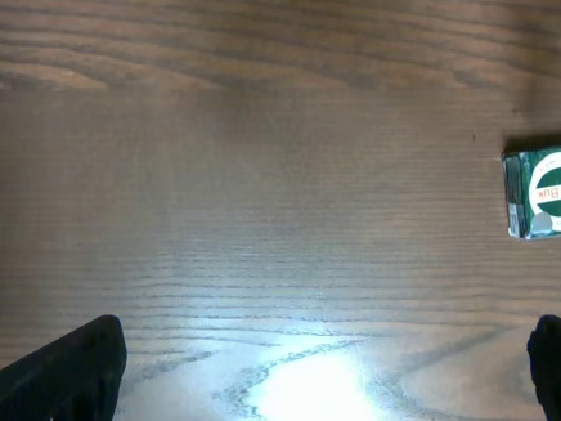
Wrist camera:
[request] Give the along-axis distance from the fingertip plane to the dark green ointment box at [555, 200].
[a] 31 cm
[b] 19 cm
[c] 12 cm
[d] 7 cm
[reply] b
[request] Would you need to slide right to line up with the dark green ointment box at [555, 200]?
[a] Yes
[b] No
[reply] a
